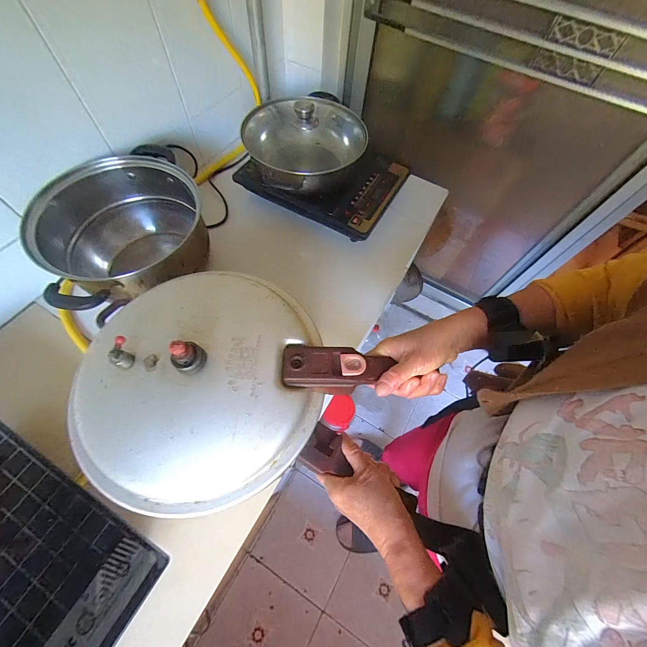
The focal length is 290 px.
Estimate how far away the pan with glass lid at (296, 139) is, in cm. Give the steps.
Edges: (241, 140), (368, 140)
Real size ≈ 28.6 cm
Apparent size = 368 - 241 = 127 px
Distance from the camera = focal length · real size / apparent size = 290 · 28.6 / 127 = 65.3 cm
